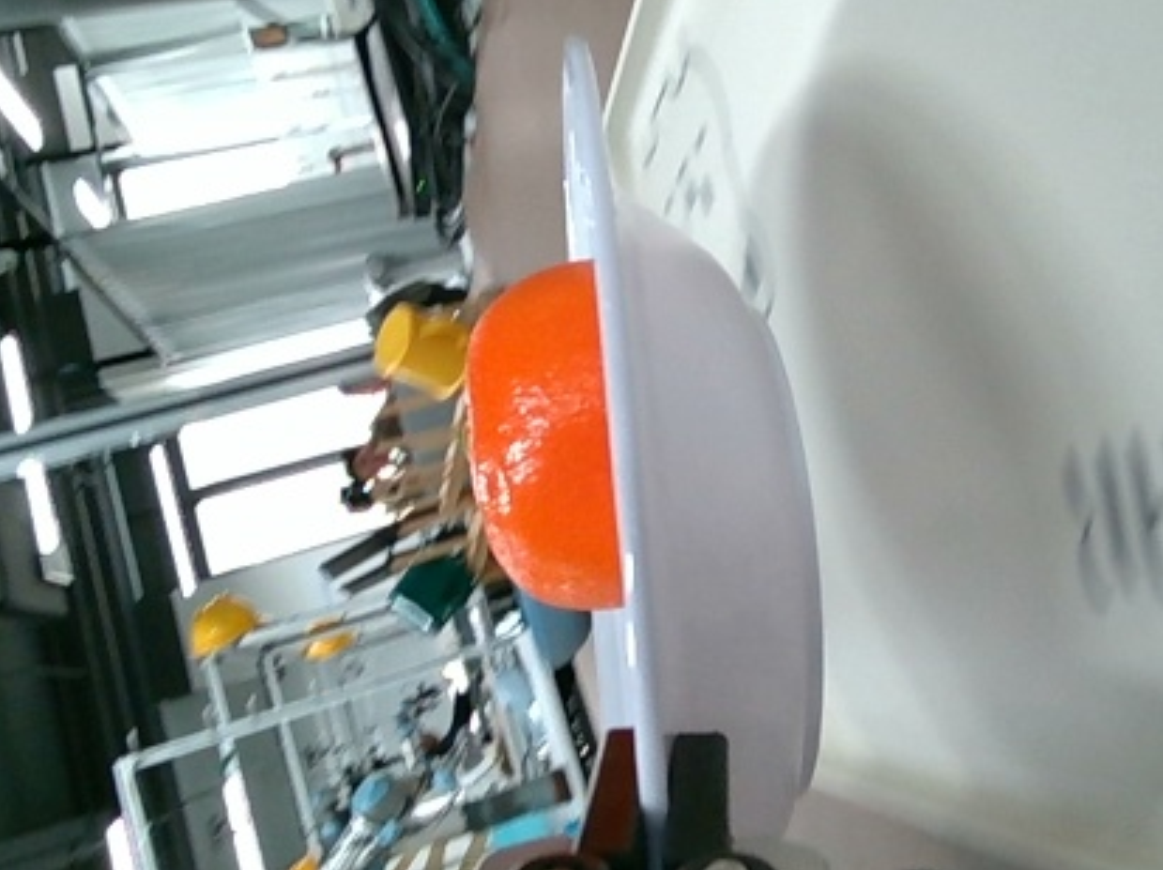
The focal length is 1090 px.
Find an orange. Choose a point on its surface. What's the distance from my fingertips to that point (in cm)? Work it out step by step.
Where the fingertips would meet: pixel (670, 787), depth ≈ 16.4 cm
Orange: pixel (544, 491), depth ≈ 19.9 cm
Ahead = object depth − fingertip depth = 19.9 − 16.4 = 3.5 cm
Right of the fingertips ≈ -2.5 cm
Down from the fingertips ≈ -4.1 cm
Straight-line distance = √(ahead² + right² + down²) = √(3.5² + (-2.5)² + (-4.1)²) = 5.9 cm
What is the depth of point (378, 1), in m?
0.910
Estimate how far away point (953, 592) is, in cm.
27.2
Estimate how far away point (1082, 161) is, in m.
0.184
